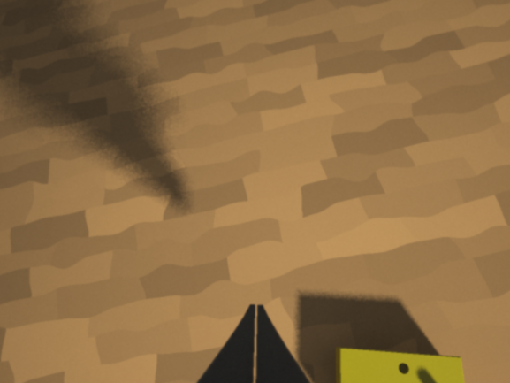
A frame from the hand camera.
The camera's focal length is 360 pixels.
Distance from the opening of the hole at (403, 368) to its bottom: 0.005 m
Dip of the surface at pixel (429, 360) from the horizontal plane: 1°
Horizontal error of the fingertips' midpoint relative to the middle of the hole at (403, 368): 0.075 m
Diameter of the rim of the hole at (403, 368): 0.005 m
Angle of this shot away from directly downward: 25°
